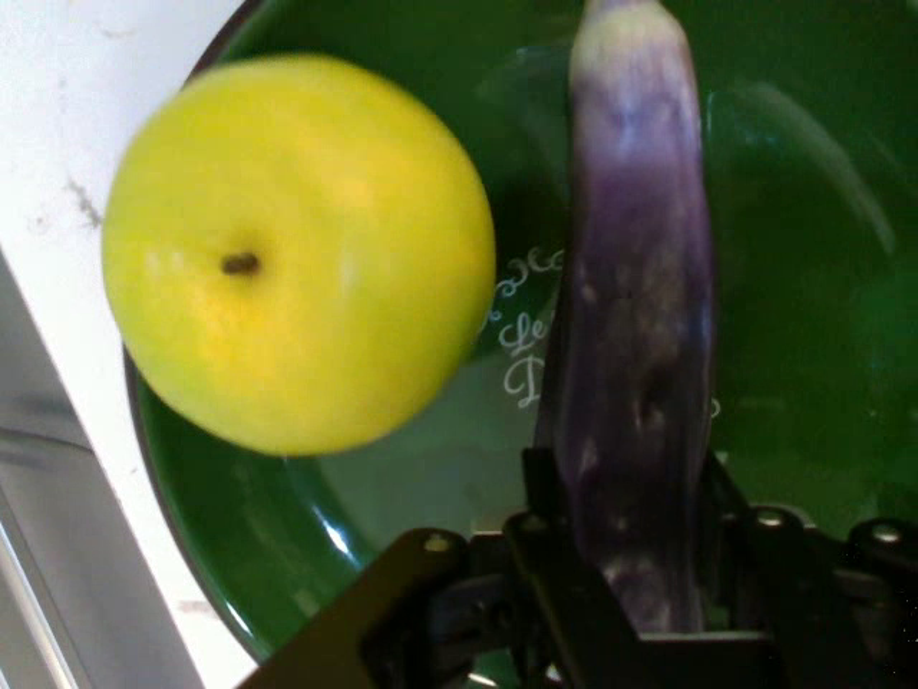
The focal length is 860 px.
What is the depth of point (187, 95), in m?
0.177
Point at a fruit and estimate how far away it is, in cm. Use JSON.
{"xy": [297, 233], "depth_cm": 16.3}
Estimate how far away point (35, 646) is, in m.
0.386
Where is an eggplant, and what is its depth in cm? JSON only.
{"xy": [628, 402], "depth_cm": 15.8}
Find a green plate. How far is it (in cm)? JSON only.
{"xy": [808, 82], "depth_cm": 18.3}
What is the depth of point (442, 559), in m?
0.132
